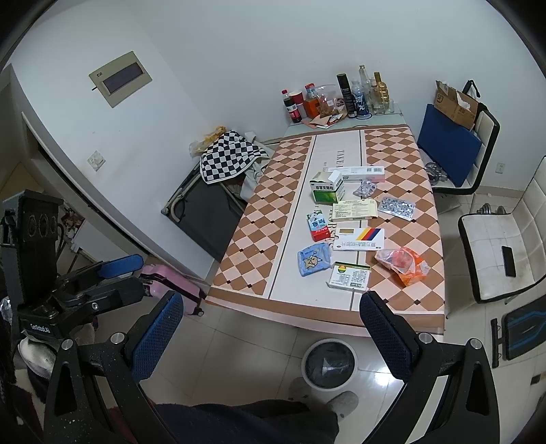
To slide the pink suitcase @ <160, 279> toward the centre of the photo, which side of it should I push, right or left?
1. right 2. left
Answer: 2
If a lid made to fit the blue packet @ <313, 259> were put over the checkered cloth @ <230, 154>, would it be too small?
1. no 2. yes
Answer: 2
